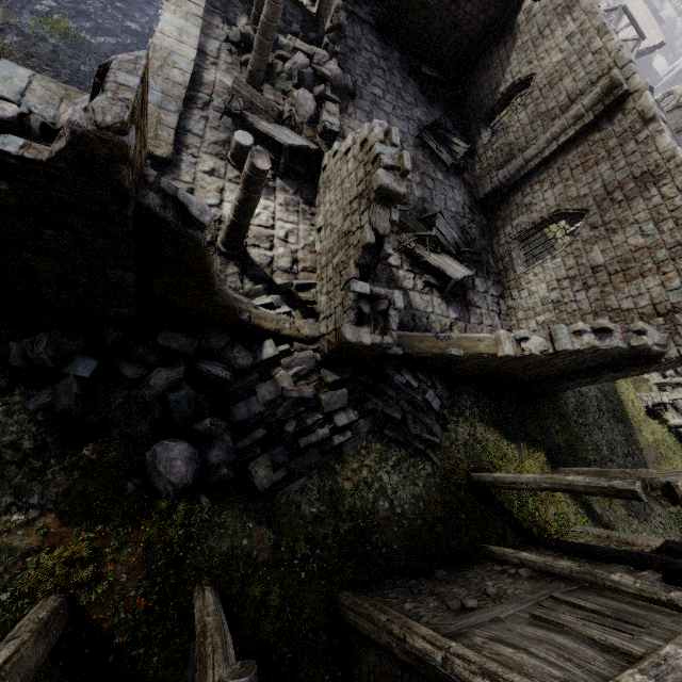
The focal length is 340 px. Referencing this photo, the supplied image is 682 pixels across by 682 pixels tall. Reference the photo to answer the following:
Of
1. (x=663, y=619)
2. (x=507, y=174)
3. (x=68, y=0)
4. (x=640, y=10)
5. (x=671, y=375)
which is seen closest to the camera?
(x=663, y=619)

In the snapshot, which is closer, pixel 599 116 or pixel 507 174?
pixel 599 116

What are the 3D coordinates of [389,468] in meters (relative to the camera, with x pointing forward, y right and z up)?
(9.73, 1.38, -3.63)

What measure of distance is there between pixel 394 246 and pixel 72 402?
36.7ft

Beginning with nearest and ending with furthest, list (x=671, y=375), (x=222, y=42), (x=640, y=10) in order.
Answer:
(x=222, y=42) → (x=671, y=375) → (x=640, y=10)

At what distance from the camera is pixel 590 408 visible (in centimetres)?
1667

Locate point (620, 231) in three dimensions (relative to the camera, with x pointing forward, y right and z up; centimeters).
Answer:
(1204, 988, 386)

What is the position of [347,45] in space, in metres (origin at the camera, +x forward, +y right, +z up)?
(17.14, 0.35, 14.86)

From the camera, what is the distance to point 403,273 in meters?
13.2

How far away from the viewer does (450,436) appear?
449 inches

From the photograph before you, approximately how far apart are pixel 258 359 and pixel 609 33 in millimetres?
18448

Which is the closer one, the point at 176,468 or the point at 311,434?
the point at 176,468

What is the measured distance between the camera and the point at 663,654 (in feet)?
15.3

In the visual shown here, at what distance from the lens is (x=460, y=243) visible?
15328 millimetres

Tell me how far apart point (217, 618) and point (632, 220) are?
15939 mm

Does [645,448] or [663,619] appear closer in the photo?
[663,619]

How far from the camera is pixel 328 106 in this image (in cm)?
1341

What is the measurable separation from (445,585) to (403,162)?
10.1m

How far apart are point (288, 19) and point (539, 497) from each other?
2263 cm

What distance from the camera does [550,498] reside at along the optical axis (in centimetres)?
1254

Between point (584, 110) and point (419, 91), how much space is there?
29.6ft

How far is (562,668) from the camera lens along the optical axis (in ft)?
15.3

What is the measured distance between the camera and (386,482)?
949cm
